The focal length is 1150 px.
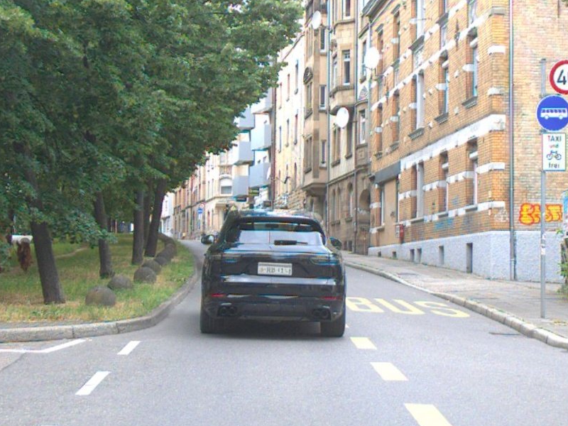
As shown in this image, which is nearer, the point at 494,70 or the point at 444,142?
the point at 494,70

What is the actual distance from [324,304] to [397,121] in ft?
113

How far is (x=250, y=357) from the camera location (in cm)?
1290

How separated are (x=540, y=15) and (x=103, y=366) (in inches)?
977

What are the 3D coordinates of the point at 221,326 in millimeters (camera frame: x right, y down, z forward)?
(-817, 1431, 15098)

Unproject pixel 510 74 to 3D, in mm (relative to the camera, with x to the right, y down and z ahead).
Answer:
(6615, -3871, 33517)

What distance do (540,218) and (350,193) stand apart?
87.1ft

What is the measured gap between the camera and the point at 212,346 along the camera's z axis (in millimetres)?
13843

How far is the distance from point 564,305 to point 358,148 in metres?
33.6

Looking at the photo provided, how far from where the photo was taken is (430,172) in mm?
41392

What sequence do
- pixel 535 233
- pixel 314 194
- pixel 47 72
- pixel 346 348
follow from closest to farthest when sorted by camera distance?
pixel 346 348
pixel 47 72
pixel 535 233
pixel 314 194

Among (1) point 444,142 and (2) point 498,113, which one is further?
(1) point 444,142

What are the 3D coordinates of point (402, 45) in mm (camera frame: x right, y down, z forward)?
(4825, -6518, 46677)

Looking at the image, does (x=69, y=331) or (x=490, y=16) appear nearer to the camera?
(x=69, y=331)

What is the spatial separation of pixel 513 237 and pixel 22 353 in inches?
886

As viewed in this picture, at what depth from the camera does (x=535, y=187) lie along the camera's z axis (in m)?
33.4

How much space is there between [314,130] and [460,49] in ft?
95.1

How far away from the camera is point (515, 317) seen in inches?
777

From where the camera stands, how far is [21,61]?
1673 centimetres

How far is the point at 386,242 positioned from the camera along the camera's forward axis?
5036 cm

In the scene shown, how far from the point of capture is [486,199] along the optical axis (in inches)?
1345

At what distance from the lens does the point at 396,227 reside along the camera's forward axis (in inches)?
1910

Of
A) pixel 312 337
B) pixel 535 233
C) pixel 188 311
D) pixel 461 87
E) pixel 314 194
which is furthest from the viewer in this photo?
pixel 314 194
